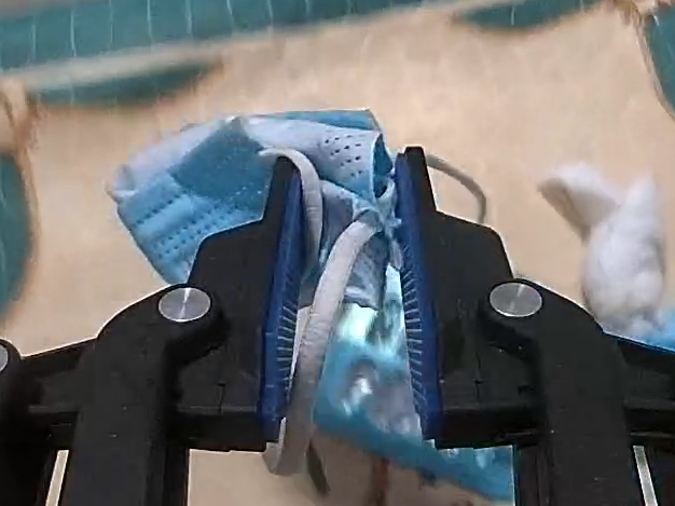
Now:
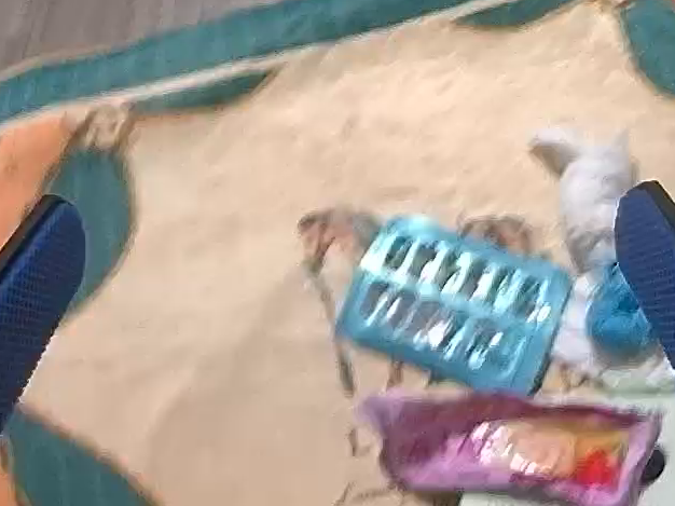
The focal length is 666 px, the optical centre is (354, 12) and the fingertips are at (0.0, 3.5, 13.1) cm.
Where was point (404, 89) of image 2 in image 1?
[387, 99]
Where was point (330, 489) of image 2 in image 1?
out of view
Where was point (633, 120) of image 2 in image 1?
[659, 158]
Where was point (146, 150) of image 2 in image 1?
[49, 155]
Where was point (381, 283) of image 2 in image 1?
[364, 359]
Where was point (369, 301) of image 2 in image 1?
[348, 381]
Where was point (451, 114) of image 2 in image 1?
[445, 137]
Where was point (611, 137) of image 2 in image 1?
[640, 181]
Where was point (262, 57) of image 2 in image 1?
[205, 42]
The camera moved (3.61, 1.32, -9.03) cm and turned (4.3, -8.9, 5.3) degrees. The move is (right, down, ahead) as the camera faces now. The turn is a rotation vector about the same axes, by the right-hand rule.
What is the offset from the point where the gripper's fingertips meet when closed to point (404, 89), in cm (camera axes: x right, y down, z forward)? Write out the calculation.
Same point in image 1: (387, 99)
Lens distortion: small
Corrected for the turn = (387, 99) rotated by (-4.3, 8.9, -5.3) degrees = (504, 144)
Shift in x = 504 - 404 = 100 px
Pixels from centre = 504 - 354 = 150 px
Depth = (focal length · move right - pixels from centre · move ahead) / shift = (666 · 3.61 - 150 · (-9.03)) / 100 = (2404.26 - (-1354.5)) / 100 = 3758.76 / 100 = 37.6 cm
Right of the camera = (x - centre x) · depth / focal length = (404 - 354) · 37.6 / 666 = 2.8 cm
Down from the camera = (y - centre y) · depth / focal length = (89 - 12) · 37.6 / 666 = 4.3 cm
Offset = (right, down, depth) - fingertips = (2.8, 4.3, 37.6) - (0.0, 3.5, 13.1) = (2.8, 0.8, 24.5) cm
Between the fingers? no
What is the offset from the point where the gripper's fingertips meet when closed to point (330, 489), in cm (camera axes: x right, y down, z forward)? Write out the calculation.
Same point in image 1: out of view, so can't triangulate
Depth ≈ 23.9 cm
Right of the camera ≈ -1.0 cm
Down from the camera ≈ 21.0 cm
Offset = (right, down, depth) - fingertips = (-1.0, 21.0, 23.9) - (0.0, 3.5, 13.1) = (-1.0, 17.5, 10.8) cm
Between the fingers? no
